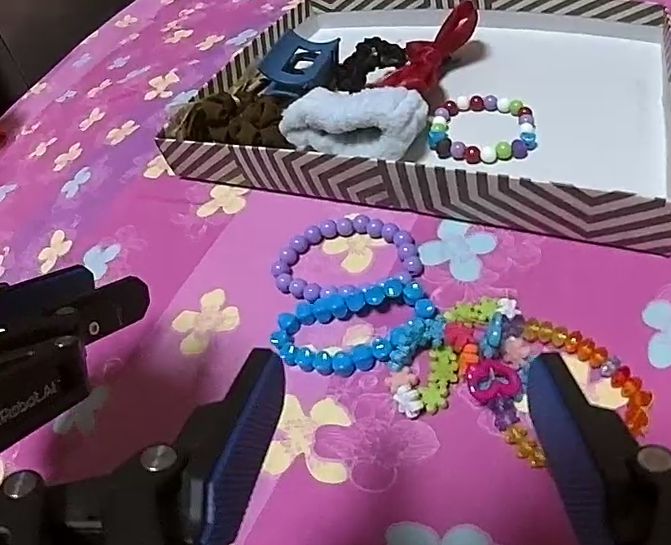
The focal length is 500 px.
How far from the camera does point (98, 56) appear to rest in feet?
2.202

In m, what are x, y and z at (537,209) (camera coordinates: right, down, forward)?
(0.093, -0.029, 0.216)

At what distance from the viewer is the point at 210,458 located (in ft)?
0.271

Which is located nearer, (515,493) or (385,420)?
(515,493)

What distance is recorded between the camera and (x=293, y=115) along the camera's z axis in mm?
290

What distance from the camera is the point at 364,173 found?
0.832ft

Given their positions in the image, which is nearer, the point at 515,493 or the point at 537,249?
the point at 515,493

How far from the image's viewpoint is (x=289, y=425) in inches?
8.29

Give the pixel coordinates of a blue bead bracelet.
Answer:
[343,330]

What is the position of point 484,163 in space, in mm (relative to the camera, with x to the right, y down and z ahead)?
(85, -62, 271)

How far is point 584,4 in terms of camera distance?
0.312m

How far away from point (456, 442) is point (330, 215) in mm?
150

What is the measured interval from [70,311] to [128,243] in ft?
0.585

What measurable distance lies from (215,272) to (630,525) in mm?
253

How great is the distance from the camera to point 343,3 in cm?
42.0

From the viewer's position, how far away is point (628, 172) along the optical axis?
0.775ft

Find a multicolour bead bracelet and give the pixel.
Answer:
(483,128)

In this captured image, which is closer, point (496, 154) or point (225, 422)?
point (225, 422)

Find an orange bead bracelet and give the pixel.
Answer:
(595,375)

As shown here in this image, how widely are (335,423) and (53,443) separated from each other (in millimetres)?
169

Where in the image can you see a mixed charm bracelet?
(465, 363)

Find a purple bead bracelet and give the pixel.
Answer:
[343, 249]

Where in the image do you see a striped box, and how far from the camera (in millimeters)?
(424, 188), 241 millimeters
